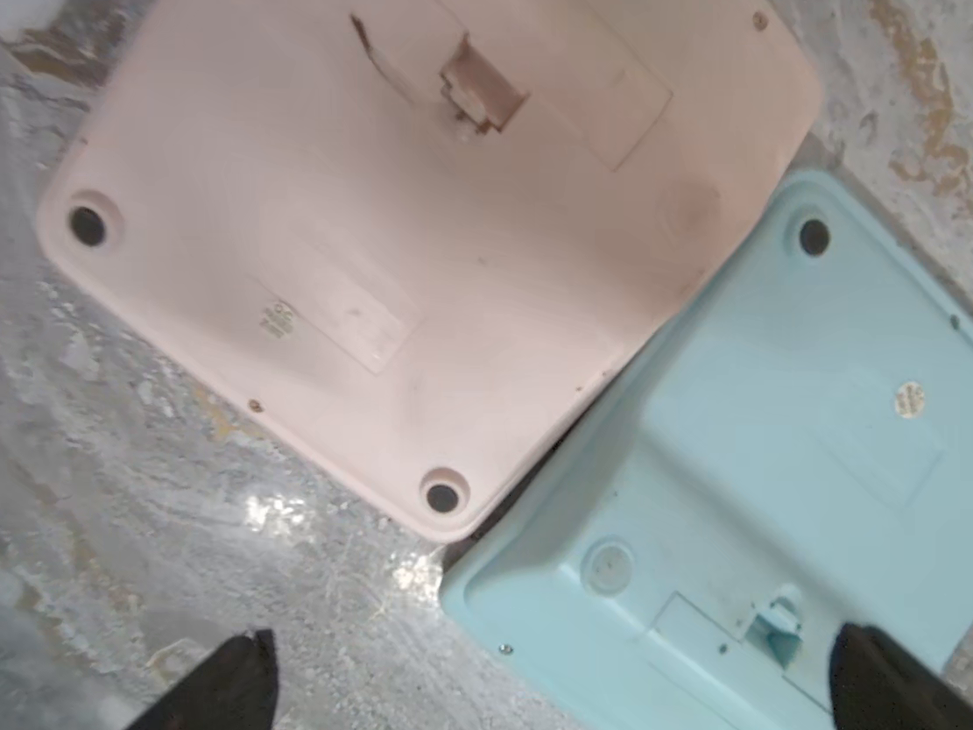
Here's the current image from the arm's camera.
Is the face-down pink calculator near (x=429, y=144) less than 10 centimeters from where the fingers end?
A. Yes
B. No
A
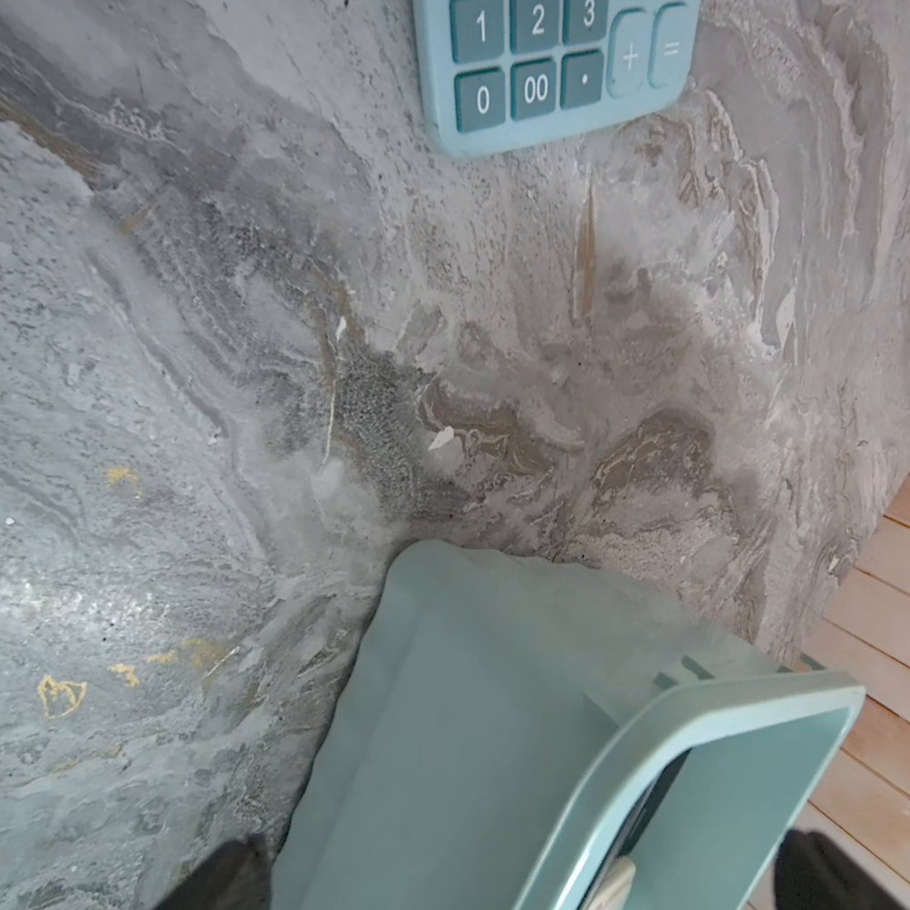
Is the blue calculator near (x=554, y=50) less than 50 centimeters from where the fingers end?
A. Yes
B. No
A
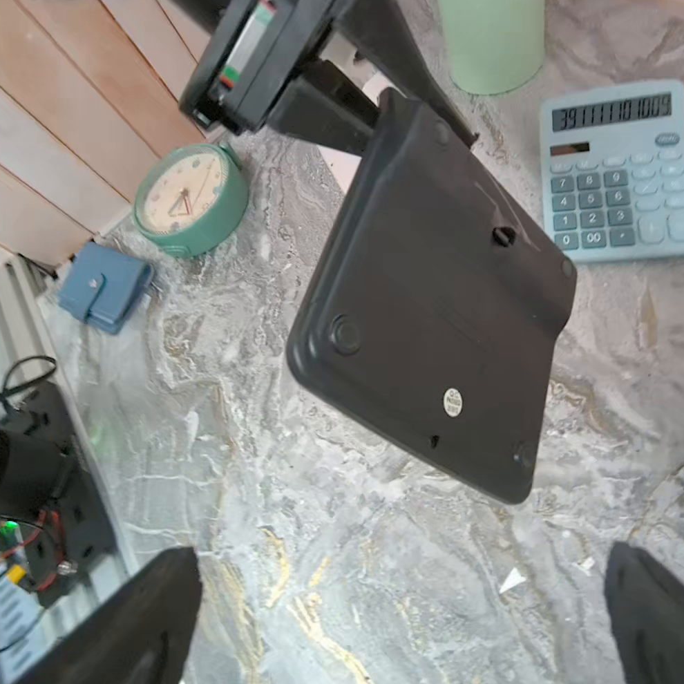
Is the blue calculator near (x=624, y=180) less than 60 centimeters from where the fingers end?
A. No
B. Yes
B
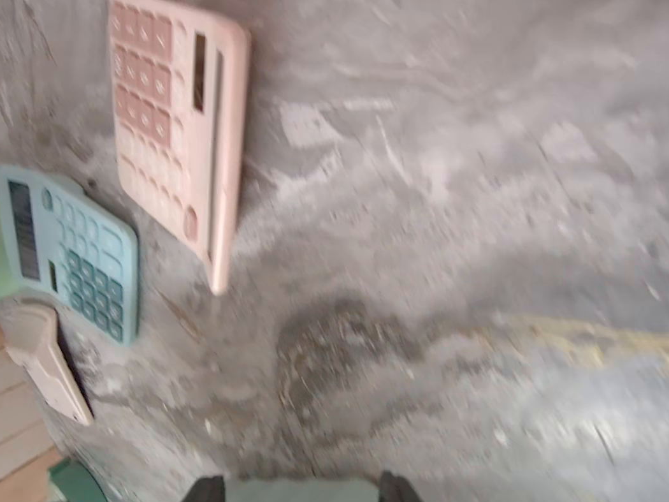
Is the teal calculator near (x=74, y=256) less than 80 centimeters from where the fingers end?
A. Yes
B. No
A
